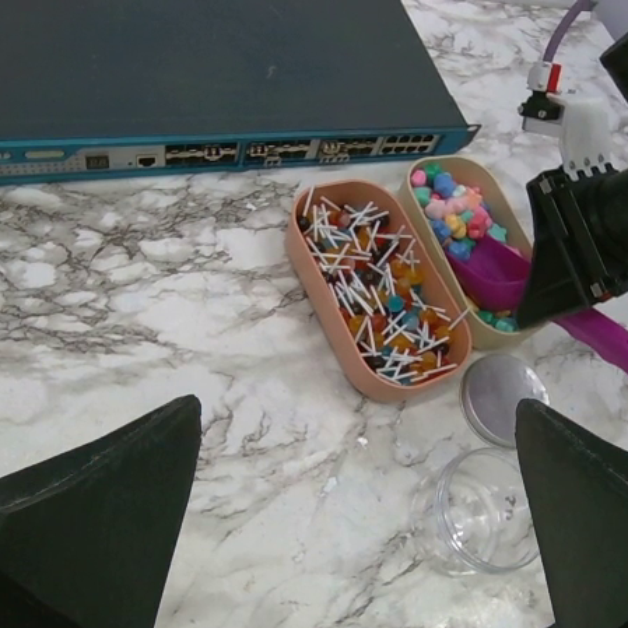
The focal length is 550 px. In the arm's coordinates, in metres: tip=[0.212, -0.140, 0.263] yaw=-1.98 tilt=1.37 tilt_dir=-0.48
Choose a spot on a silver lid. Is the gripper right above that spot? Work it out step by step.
Silver lid: at (497, 381)
Spot straight below the gripper: (243, 540)
Gap right in the image ≈ 0.200 m
Gap up in the image ≈ 0.140 m
Image right, in the arm's axes = (cos(yaw), sin(yaw)) = (cos(-1.98), sin(-1.98)) = (-0.398, -0.917)
Image up, in the arm's axes = (-sin(yaw), cos(yaw)) = (0.917, -0.398)
Move = gap right × image right + gap up × image up = 0.200 × (-0.398, -0.917) + 0.140 × (0.917, -0.398) = (0.049, -0.239) m
Goal = tip + move = (0.212, -0.140) + (0.049, -0.239) = (0.261, -0.379) m
Length of the move = √(0.049² + (-0.239)²) = 0.244 m
Lined up (within 0.02 m)? 0.244 ≥ 0.02, so no
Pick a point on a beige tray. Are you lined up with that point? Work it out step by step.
Beige tray: at (466, 171)
Spot straight below the gripper: (243, 540)
Gap right in the image ≈ 0.171 m
Gap up in the image ≈ 0.349 m
Image right, in the arm's axes = (cos(yaw), sin(yaw)) = (cos(-1.98), sin(-1.98)) = (-0.398, -0.917)
Image up, in the arm's axes = (-sin(yaw), cos(yaw)) = (0.917, -0.398)
Move = gap right × image right + gap up × image up = 0.171 × (-0.398, -0.917) + 0.349 × (0.917, -0.398) = (0.252, -0.296) m
Goal = tip + move = (0.212, -0.140) + (0.252, -0.296) = (0.464, -0.436) m
Length of the move = √(0.252² + (-0.296)²) = 0.389 m
Lined up (within 0.02 m)? 0.389 ≥ 0.02, so no
